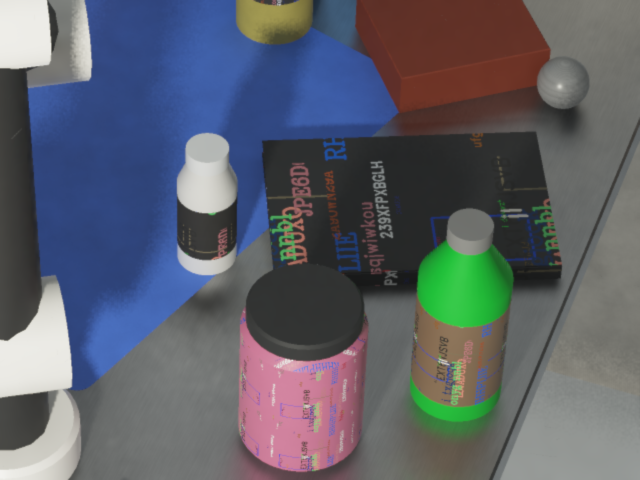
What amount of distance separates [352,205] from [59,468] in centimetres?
32.7

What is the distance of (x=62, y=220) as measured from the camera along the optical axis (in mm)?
2103

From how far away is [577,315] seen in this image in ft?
9.53

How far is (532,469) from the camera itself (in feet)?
9.45

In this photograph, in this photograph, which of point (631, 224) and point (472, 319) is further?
point (631, 224)

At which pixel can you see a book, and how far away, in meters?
[406, 202], 2.108 meters

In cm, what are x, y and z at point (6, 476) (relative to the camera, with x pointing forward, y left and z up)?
(189.0, 20.4, -15.4)

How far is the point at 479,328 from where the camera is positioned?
6.281ft

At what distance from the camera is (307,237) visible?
2080 millimetres

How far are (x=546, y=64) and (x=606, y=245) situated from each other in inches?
25.95

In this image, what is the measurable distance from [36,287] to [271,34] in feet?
1.56

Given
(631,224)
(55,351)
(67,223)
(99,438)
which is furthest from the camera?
(631,224)

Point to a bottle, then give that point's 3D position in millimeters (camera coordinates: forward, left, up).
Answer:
(461, 321), at (1908, -93, -54)

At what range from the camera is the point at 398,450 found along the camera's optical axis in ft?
6.42

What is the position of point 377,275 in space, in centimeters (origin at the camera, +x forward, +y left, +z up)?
(205.9, -4.1, -2.5)

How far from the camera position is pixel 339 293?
6.195 feet

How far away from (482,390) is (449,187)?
212 millimetres

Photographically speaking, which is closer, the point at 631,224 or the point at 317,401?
the point at 317,401

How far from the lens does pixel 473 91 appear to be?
220.3cm
